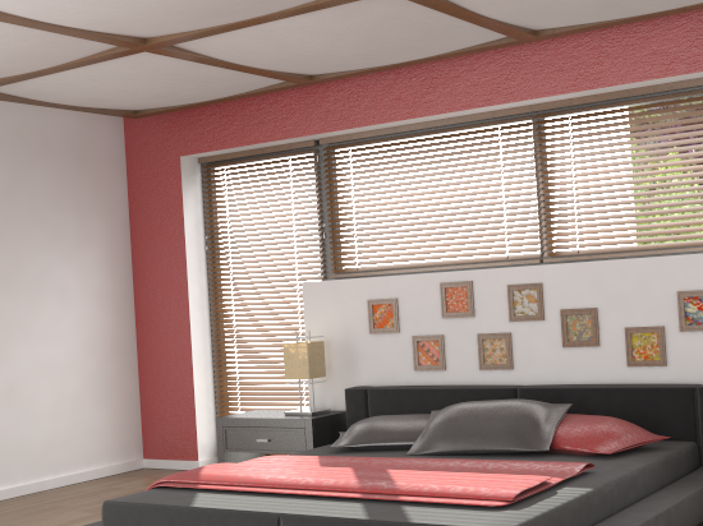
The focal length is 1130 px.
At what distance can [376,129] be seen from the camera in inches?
272

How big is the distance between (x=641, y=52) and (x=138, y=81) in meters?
2.64

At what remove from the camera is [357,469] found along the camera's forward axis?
15.8 feet

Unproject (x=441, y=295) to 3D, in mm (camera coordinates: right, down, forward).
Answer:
(503, 183, 6376)

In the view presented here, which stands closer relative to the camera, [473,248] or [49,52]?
[49,52]

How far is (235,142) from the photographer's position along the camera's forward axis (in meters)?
7.30

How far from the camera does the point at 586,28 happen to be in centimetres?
575

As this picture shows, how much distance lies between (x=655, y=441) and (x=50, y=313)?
3860 mm

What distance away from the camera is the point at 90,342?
292 inches

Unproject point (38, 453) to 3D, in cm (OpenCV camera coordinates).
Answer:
(-195, 119, 699)

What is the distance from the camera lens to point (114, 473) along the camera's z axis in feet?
24.6

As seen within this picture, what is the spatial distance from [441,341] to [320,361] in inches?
29.2

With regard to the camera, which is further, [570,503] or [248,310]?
[248,310]

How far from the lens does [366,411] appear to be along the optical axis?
21.1 ft

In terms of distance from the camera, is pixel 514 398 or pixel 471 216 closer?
pixel 514 398

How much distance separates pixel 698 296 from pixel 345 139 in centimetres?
242

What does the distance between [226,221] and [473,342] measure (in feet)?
6.94

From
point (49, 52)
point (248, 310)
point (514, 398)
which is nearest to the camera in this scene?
point (49, 52)

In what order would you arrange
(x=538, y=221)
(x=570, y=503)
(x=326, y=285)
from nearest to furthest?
(x=570, y=503), (x=538, y=221), (x=326, y=285)

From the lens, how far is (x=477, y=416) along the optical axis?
544 centimetres

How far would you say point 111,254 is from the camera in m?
7.64

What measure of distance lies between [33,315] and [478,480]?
369 centimetres

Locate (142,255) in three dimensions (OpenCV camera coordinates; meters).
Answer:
(-1.44, -0.05, 7.75)
